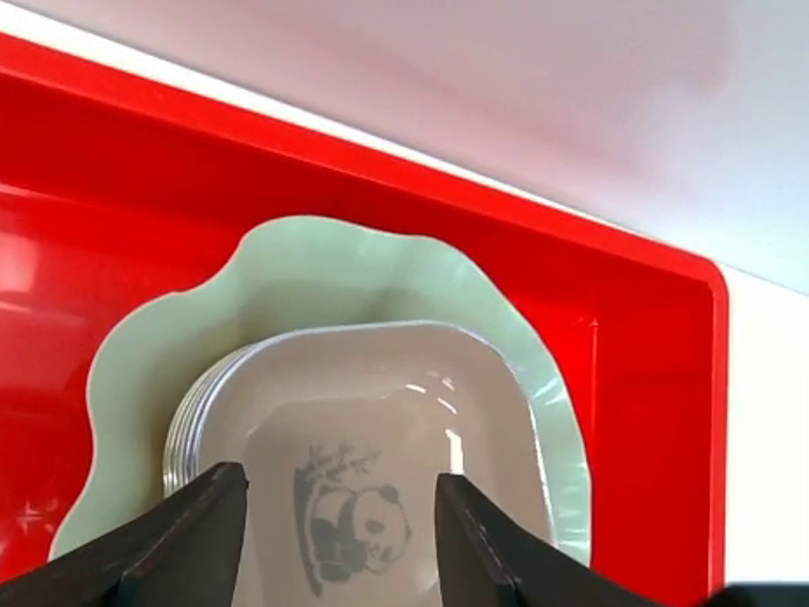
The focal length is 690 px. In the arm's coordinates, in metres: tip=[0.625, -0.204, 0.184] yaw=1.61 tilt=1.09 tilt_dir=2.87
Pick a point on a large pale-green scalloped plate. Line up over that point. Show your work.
Large pale-green scalloped plate: pixel (300, 273)
Where the gripper would land: (164, 486)
Offset right in the picture ≈ 0.030 m
Offset up in the picture ≈ 0.077 m
Picture right, in the arm's axes = (cos(yaw), sin(yaw)) = (cos(1.61), sin(1.61)) = (-0.039, 0.999)
Picture up, in the arm's axes = (-sin(yaw), cos(yaw)) = (-0.999, -0.039)
Move = offset right × picture right + offset up × picture up = 0.030 × (-0.039, 0.999) + 0.077 × (-0.999, -0.039) = (-0.078, 0.027) m
New position = tip + move = (0.625, -0.204) + (-0.078, 0.027) = (0.547, -0.177) m
Length of the move = √((-0.078)² + 0.027²) = 0.083 m
Lined up before moving (within 0.02 m)? 0.083 ≥ 0.02, so no
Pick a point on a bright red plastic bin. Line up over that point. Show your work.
Bright red plastic bin: pixel (9, 192)
Where the gripper would land: (164, 486)
Offset right in the picture ≈ -0.065 m
Offset up in the picture ≈ 0.112 m
Picture right, in the arm's axes = (cos(yaw), sin(yaw)) = (cos(1.61), sin(1.61)) = (-0.039, 0.999)
Picture up, in the arm's axes = (-sin(yaw), cos(yaw)) = (-0.999, -0.039)
Move = offset right × picture right + offset up × picture up = -0.065 × (-0.039, 0.999) + 0.112 × (-0.999, -0.039) = (-0.109, -0.069) m
New position = tip + move = (0.625, -0.204) + (-0.109, -0.069) = (0.516, -0.273) m
Length of the move = √((-0.109)² + (-0.069)²) = 0.129 m
Lined up before moving (within 0.02 m)? 0.129 ≥ 0.02, so no
